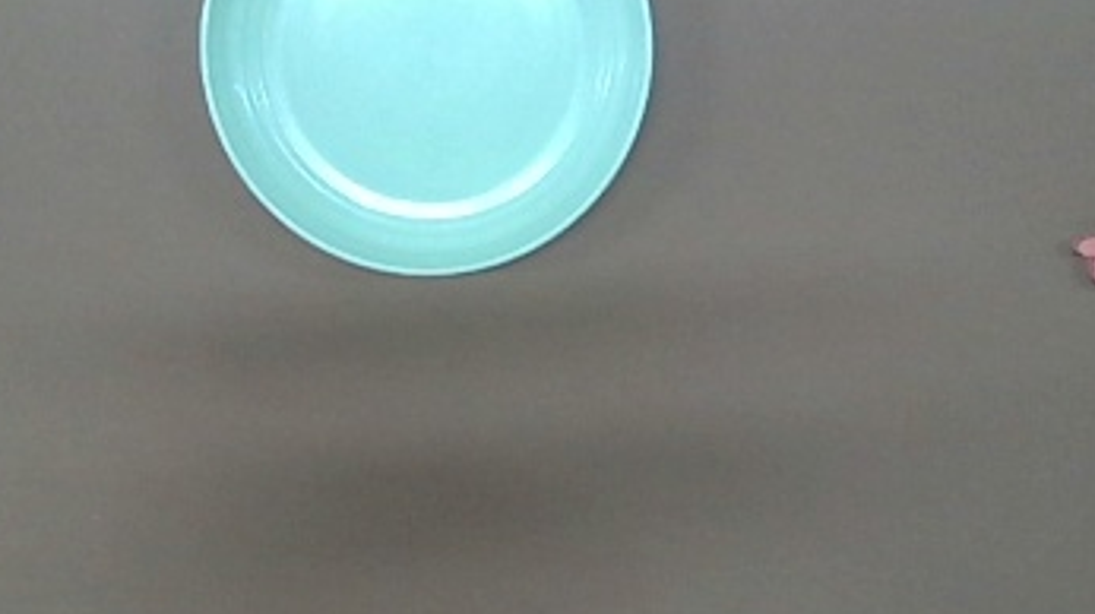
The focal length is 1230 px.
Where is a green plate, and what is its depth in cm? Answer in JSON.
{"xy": [422, 17], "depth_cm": 55.1}
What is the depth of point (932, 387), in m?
0.58
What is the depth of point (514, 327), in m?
0.58
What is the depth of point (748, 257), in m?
0.57
